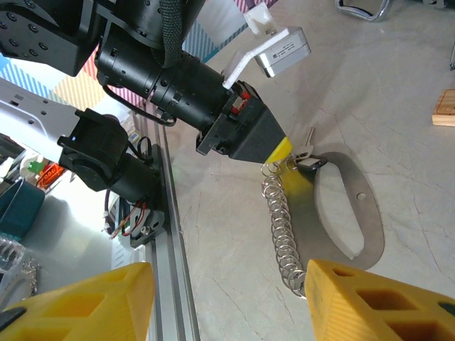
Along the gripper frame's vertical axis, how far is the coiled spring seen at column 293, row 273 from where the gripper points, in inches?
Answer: Down: 4.6 in.
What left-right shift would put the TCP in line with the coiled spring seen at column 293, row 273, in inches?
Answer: Right: 2.3 in.
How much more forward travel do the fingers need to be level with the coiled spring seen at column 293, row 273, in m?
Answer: Roughly 0.115 m.
